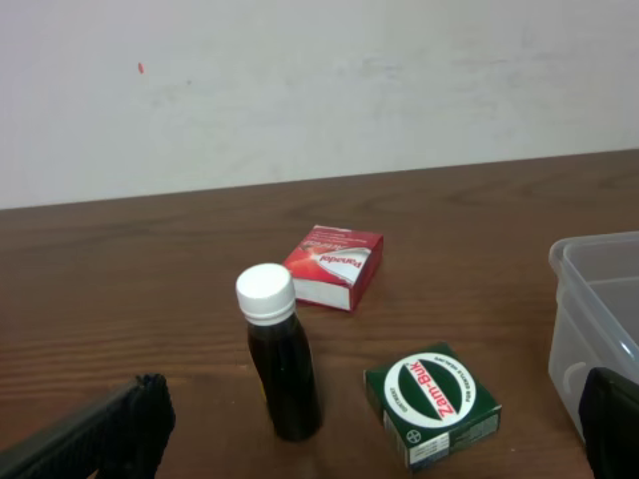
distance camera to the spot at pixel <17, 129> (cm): 59.5
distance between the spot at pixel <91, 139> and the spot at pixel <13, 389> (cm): 35.6
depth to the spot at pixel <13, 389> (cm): 34.7
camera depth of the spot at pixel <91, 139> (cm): 59.7
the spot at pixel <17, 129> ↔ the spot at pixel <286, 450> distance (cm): 55.9
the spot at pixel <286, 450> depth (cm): 26.7
